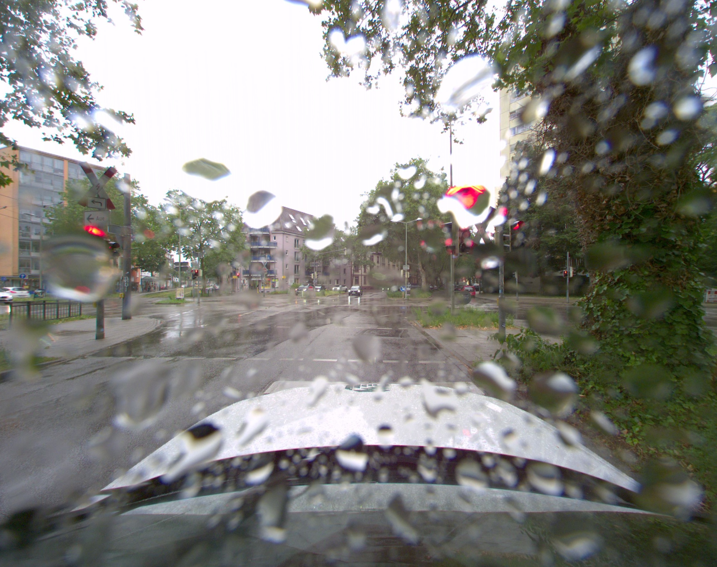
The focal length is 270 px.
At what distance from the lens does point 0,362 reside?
5.06m

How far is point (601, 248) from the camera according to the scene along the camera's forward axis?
80.4 feet

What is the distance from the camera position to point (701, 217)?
23.4m

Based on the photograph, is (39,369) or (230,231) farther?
(230,231)

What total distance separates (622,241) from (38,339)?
119 ft

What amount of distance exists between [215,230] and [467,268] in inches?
1426

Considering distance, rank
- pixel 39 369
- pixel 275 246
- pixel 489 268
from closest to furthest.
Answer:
pixel 39 369
pixel 489 268
pixel 275 246

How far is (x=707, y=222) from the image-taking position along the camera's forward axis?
21.7 metres

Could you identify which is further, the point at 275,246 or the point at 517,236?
the point at 275,246

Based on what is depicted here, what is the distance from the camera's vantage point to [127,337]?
795cm

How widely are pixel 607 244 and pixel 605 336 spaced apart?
29450 mm

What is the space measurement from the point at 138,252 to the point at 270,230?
47584 millimetres

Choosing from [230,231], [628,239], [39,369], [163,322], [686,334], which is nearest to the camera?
[39,369]

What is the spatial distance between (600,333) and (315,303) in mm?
28289

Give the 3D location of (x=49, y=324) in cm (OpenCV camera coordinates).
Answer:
(-1312, 174, 1120)

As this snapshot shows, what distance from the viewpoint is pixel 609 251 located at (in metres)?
24.9

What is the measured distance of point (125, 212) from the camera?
8058 mm

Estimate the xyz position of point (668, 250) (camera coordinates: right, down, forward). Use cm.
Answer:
(2491, -252, 2193)

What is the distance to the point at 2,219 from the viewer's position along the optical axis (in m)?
43.1

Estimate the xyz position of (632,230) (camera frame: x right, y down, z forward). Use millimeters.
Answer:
(23200, -4393, 23171)

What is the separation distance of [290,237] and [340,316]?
153 ft

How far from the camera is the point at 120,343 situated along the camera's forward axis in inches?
280

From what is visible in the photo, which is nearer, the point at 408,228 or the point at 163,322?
the point at 163,322
